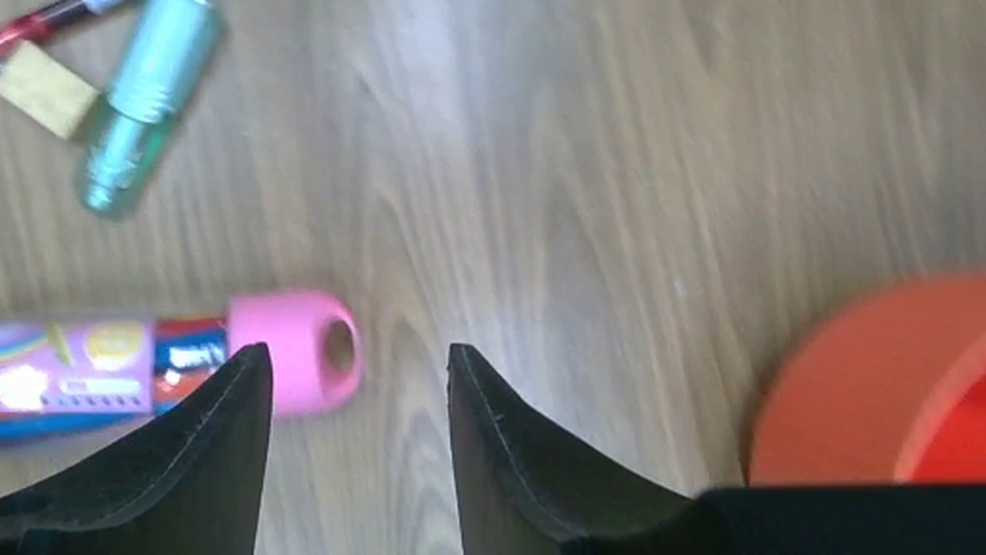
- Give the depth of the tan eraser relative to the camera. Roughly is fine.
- 263 mm
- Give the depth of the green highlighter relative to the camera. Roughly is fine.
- 263 mm
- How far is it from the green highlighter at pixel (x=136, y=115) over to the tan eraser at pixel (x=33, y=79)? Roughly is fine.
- 39 mm
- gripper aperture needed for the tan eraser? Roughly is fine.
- 21 mm
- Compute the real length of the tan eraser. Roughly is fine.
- 33 mm
